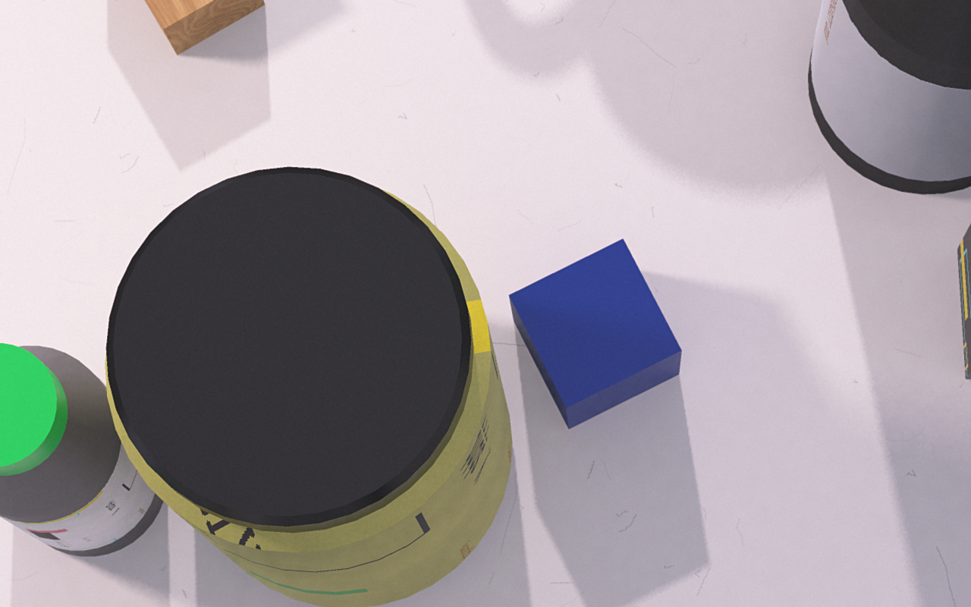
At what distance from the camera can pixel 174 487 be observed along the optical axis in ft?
1.989

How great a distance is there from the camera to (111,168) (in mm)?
780

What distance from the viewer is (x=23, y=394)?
25.34 inches

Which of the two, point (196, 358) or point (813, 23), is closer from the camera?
point (196, 358)

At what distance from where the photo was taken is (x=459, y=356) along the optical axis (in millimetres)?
608

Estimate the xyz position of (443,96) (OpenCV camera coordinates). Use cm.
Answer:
(-1.2, -5.9, 77.9)

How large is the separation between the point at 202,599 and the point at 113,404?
13.7 centimetres

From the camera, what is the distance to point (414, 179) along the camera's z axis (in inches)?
30.49

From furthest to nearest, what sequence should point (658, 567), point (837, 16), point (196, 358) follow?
point (658, 567) → point (837, 16) → point (196, 358)

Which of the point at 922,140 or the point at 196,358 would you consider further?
the point at 922,140

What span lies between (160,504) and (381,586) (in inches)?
3.22

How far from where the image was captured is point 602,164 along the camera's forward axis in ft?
2.535

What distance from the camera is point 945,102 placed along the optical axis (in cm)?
67.9

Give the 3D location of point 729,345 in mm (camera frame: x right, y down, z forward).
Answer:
(68, 12, 760)

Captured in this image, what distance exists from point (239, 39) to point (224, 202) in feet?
0.579

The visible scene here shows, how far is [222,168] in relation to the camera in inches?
30.63

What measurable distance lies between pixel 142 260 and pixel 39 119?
180 mm
